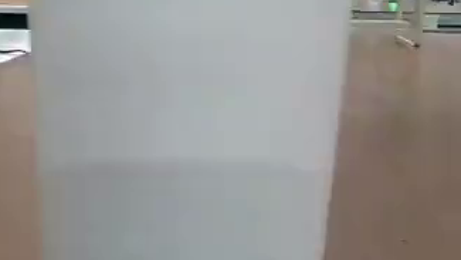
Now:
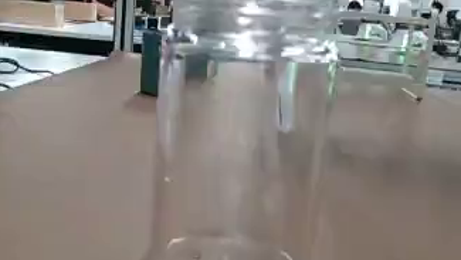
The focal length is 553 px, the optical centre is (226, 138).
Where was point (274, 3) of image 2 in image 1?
moved
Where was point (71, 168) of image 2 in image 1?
[36, 156]
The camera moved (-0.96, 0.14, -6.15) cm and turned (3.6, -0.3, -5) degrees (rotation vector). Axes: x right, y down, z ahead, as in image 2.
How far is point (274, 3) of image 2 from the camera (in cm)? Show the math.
In image 1: it moved, so can't triangulate
Depth by eye ~ 14.0 cm
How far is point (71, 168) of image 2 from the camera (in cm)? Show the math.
In image 1: (36, 156)
Lens distortion: small
Corrected for the turn = (36, 156) rotated by (-3.6, 0.3, 5) degrees = (36, 174)
Shift in x = 36 - 71 = -35 px
Pixels from centre = 36 - 226 = -190 px
Depth = (focal length * move right - pixels from centre * move ahead) / shift = (553 * (-0.96) - (-190) * (-6.15)) / (-35) = (-530.88 - 1168.5) / (-35) = -1699.38 / (-35) = 48.6 cm
